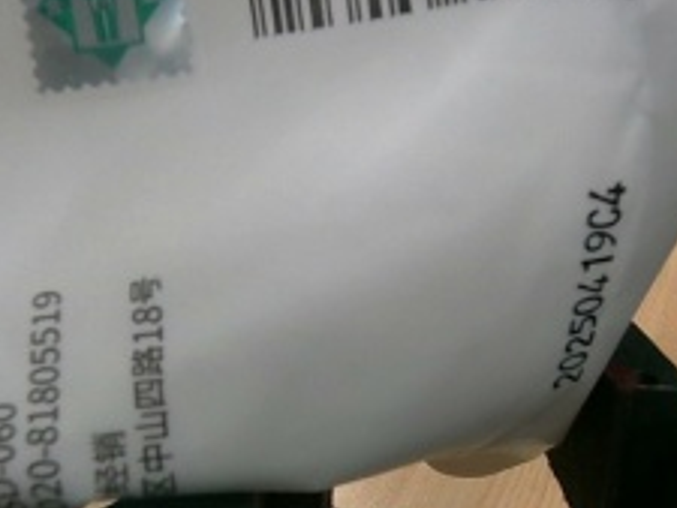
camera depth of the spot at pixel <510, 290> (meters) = 0.059
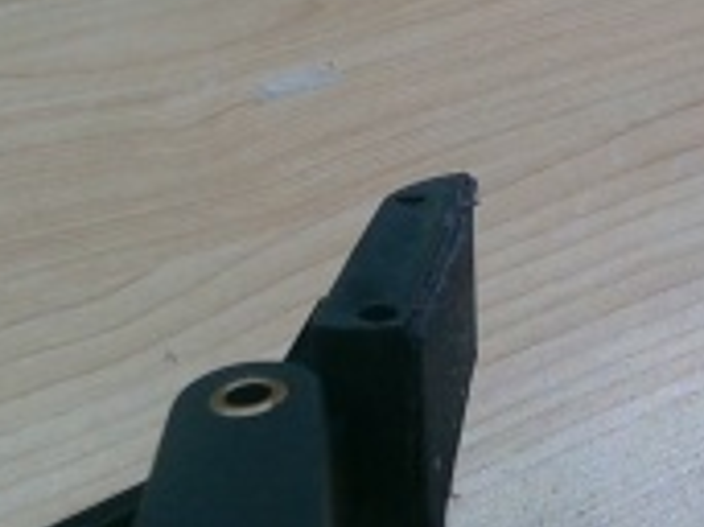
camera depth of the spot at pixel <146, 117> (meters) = 0.246
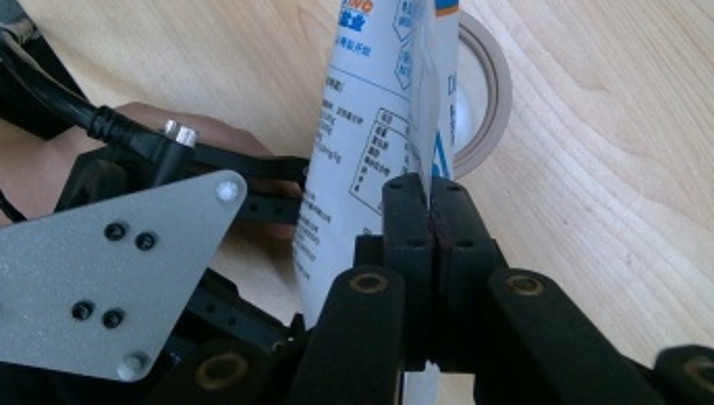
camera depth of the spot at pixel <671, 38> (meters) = 0.270
